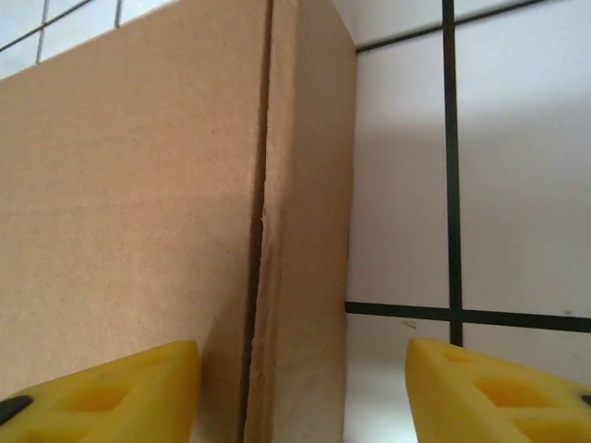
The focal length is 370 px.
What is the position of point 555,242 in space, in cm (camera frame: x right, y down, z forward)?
(7.4, 0.5, 10.3)

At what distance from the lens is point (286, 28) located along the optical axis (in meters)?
0.098

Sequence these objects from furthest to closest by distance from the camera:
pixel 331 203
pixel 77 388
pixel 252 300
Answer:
pixel 331 203
pixel 252 300
pixel 77 388

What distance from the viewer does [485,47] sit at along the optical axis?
0.120 meters

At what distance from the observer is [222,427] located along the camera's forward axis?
86mm

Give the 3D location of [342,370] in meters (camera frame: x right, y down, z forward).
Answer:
(0.016, 0.049, 0.123)

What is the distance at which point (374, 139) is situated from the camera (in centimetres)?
13.5

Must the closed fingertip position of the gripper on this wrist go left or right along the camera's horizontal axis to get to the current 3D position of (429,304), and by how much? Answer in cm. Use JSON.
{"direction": "right", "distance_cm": 4.1}

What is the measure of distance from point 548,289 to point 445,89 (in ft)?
0.236

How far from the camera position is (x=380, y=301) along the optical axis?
4.90 inches

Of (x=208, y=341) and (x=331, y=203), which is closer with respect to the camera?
(x=208, y=341)

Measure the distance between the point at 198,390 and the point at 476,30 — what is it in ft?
0.464

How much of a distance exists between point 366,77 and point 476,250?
0.252 ft

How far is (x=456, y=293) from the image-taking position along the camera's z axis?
11.3 centimetres

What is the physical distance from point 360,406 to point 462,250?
62 mm

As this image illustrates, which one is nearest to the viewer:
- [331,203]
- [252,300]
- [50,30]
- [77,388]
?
[77,388]

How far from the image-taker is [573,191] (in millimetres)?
102

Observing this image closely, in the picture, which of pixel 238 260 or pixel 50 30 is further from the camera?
pixel 50 30

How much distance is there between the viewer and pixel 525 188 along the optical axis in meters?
0.108

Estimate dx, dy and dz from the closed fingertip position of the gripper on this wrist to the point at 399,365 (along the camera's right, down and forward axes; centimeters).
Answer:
(3.2, 1.1, 2.5)

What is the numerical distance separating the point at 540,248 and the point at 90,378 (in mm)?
118

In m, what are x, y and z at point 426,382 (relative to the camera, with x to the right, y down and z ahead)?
(0.029, 0.035, 0.080)

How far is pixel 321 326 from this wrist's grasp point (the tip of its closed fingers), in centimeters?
1.7

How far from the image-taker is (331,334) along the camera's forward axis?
0.116 m

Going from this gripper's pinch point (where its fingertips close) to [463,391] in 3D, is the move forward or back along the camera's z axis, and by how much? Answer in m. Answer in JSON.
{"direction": "back", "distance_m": 0.029}

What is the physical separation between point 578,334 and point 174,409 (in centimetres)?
10.4
